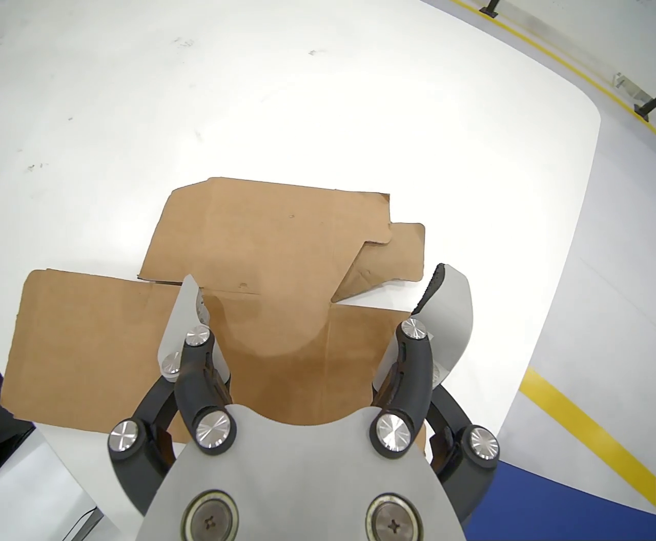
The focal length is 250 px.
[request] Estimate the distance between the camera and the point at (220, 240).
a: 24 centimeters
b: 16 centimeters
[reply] b: 16 centimeters
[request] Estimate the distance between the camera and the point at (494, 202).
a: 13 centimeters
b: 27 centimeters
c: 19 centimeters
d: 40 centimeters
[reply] c: 19 centimeters
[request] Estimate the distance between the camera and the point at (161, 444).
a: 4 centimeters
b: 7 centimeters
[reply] b: 7 centimeters
